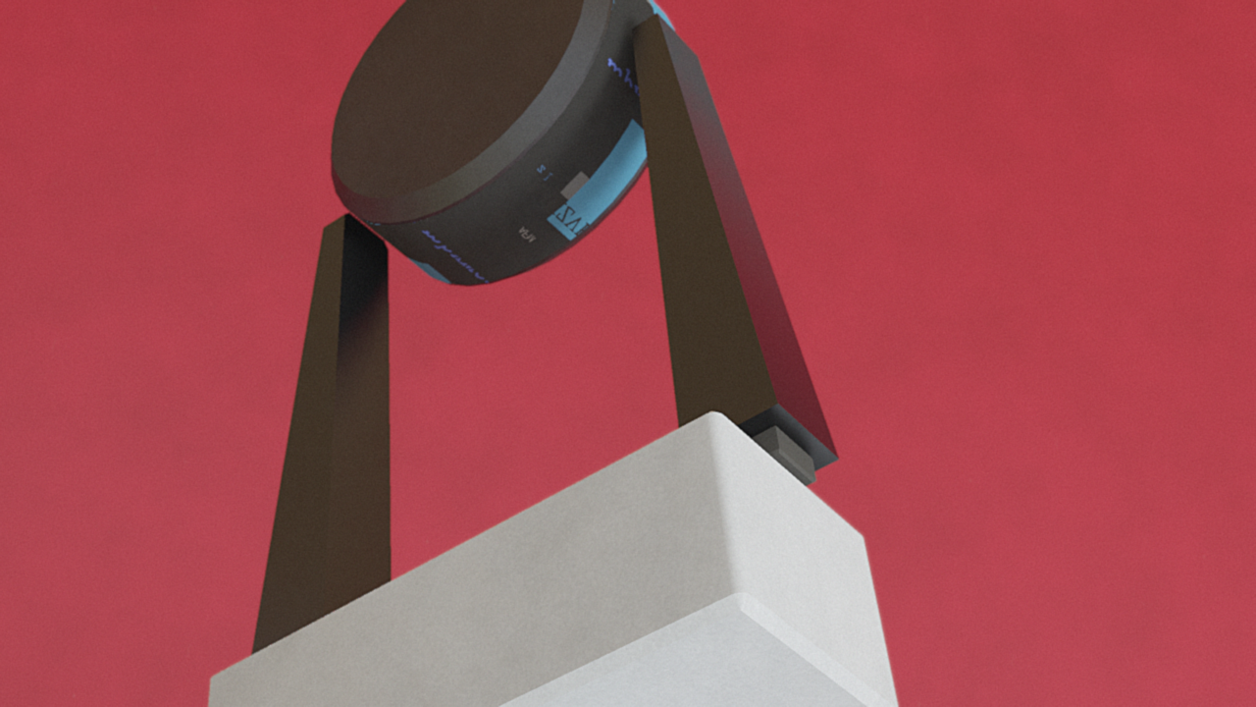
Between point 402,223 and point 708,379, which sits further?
point 402,223

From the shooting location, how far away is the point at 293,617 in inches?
14.38

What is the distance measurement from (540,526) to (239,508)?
840mm

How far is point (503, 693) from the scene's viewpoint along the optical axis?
11.68 inches

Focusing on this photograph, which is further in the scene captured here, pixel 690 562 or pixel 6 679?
pixel 6 679

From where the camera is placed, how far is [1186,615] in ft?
3.818

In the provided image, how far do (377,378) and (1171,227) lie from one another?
39.31 inches

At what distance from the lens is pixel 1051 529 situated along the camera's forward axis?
118.1 cm

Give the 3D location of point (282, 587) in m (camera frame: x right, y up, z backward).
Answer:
(-0.070, -0.047, -0.373)

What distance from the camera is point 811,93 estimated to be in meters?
1.325

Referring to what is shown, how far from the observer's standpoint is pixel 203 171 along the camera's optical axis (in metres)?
1.231

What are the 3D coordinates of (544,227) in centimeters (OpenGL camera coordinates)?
(-1.9, 2.8, -40.9)

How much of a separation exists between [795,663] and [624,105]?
15.8 cm

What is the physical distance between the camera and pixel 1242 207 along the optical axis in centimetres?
132.3

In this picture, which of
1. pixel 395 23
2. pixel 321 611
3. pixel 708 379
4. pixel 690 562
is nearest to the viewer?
pixel 690 562

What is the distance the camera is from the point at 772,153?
4.250 ft

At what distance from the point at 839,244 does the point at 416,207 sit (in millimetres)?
881

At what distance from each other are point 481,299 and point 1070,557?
1.358ft

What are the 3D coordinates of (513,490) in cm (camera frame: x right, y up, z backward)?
(-7.1, -8.5, -114.8)

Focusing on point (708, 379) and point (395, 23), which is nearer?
point (708, 379)

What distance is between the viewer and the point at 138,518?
1.109 m

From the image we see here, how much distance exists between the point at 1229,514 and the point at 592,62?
0.913m

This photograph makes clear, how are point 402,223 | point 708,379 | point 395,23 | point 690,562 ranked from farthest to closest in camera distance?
point 395,23 → point 402,223 → point 708,379 → point 690,562
